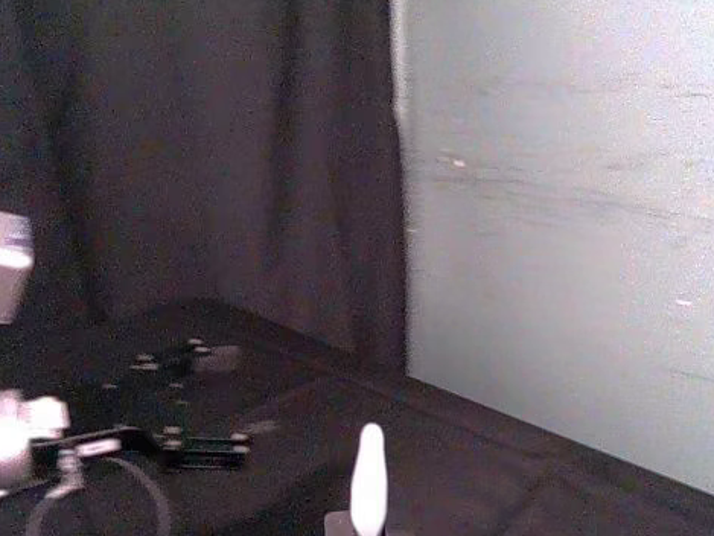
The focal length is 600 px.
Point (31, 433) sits 13.4 inches from the camera.
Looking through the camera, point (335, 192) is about 38.2 inches away.
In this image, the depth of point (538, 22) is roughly 30.9 inches.
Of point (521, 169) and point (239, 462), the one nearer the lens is point (239, 462).
